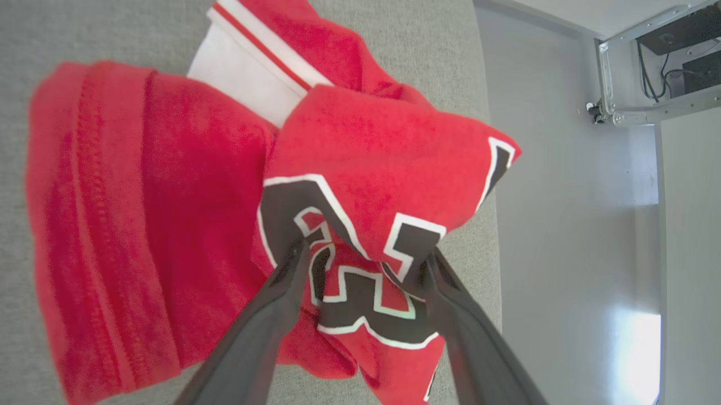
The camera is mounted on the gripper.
pixel <463, 16> depth value: 24.3 centimeters
distance camera to pixel <449, 44>: 22.7 centimeters
pixel <644, 157> rearward offset from pixel <468, 269>: 66.7 centimeters
pixel <591, 268> depth estimate: 76.5 centimeters
pixel <584, 303> depth estimate: 74.8 centimeters
camera-to-pixel <541, 108> distance: 70.9 centimeters
